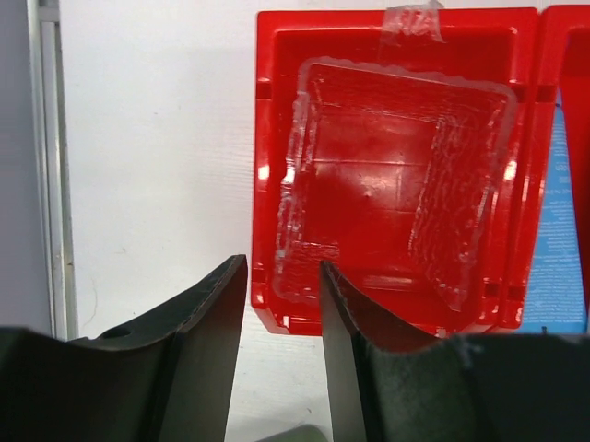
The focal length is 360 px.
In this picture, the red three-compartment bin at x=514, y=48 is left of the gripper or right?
Right
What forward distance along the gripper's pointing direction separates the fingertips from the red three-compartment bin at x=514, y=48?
Around 7.4 cm
